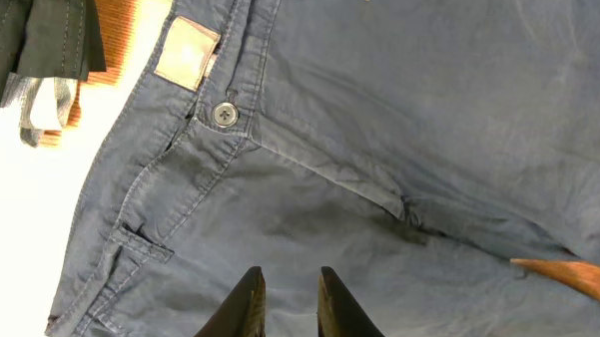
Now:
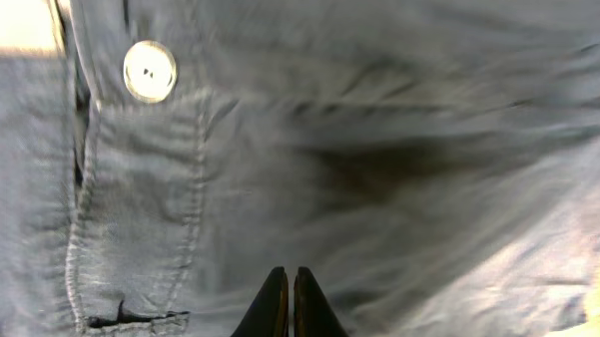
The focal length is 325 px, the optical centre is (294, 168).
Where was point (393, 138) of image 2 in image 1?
[417, 217]
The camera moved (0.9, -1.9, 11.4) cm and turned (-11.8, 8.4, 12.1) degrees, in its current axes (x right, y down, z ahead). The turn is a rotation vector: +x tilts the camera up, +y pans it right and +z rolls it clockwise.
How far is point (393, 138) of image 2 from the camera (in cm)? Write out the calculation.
Match in image 1: (417, 217)
Lens distortion: small
Corrected for the turn = (417, 217) rotated by (11.8, -8.4, -12.1) degrees = (365, 129)
Parallax in x = 365 − 393 = -28 px
Pixels from centre = 365 − 294 = 71 px
Depth = (focal length × move right − pixels from centre × move ahead) / parallax = (325 × 0.9 − 71 × 11.4) / (-28) = (292.5 − 809.4) / (-28) = -516.9 / (-28) = 18.5 cm
